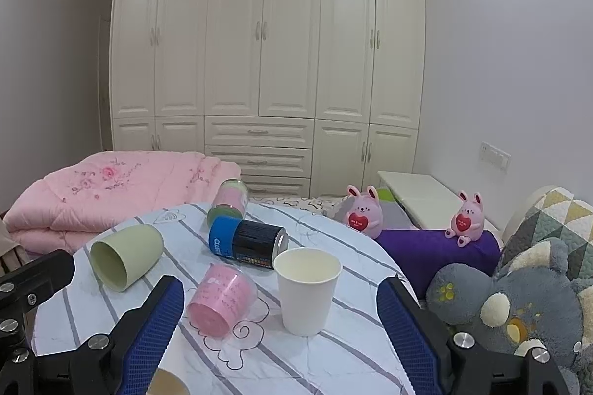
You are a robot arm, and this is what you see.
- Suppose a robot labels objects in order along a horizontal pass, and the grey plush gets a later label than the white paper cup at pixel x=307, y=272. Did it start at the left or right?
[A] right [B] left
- B
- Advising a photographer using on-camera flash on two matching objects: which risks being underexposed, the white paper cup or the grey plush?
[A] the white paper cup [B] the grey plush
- B
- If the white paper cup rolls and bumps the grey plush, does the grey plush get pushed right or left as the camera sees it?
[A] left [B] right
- B
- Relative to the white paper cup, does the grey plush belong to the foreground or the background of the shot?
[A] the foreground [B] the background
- B
